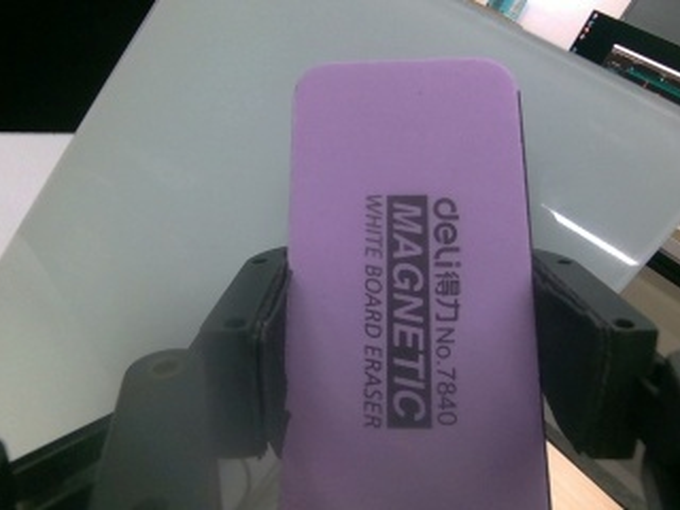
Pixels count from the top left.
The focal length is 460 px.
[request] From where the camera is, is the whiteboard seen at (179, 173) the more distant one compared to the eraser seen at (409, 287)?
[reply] Yes
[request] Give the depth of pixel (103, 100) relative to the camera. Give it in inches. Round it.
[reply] Somewhere near 9 inches.
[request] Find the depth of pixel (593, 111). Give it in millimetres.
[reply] Roughly 130 millimetres from the viewpoint.
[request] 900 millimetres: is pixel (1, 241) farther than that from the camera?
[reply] No
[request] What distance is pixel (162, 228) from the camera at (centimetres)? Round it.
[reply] The depth is 19 centimetres.
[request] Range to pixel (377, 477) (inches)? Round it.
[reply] It's about 3 inches away.
